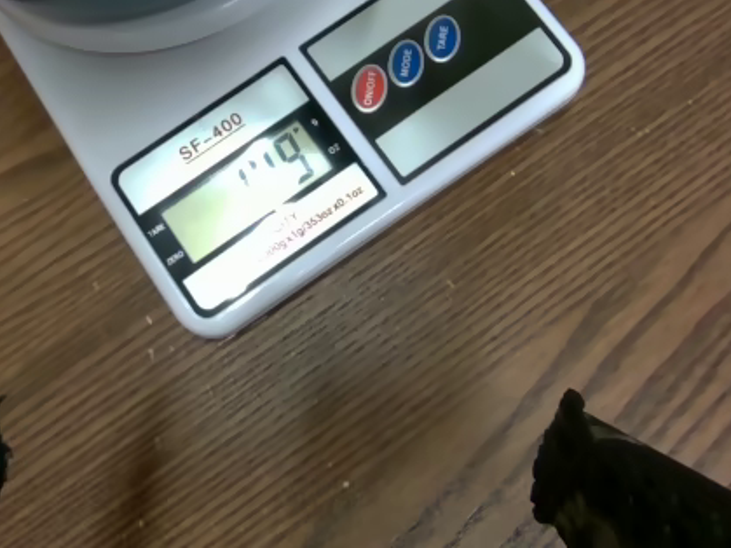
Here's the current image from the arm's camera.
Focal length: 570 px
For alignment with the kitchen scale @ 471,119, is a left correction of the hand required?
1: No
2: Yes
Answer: 1
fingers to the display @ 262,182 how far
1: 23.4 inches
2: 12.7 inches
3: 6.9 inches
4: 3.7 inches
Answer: 4
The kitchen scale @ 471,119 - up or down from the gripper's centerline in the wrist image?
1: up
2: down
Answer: 1
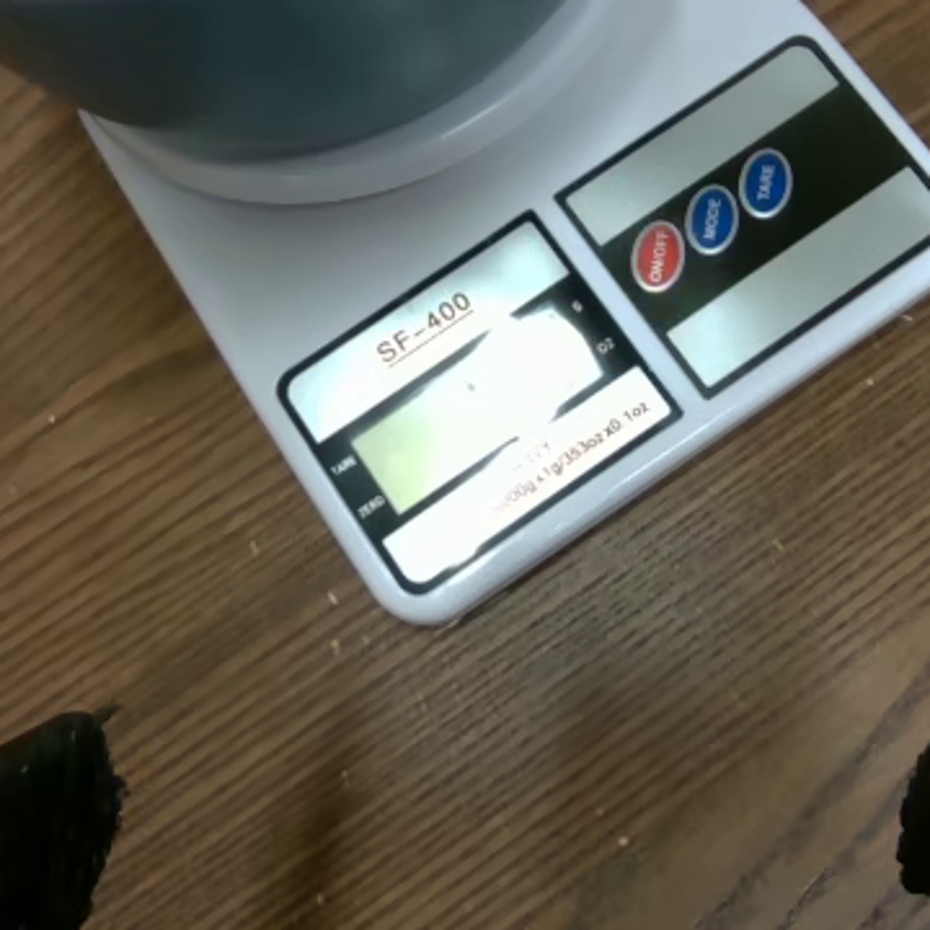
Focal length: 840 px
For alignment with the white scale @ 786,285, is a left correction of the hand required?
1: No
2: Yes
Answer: 1
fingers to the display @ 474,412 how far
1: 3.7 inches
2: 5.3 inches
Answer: 1
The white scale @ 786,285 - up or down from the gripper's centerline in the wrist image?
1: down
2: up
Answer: 2
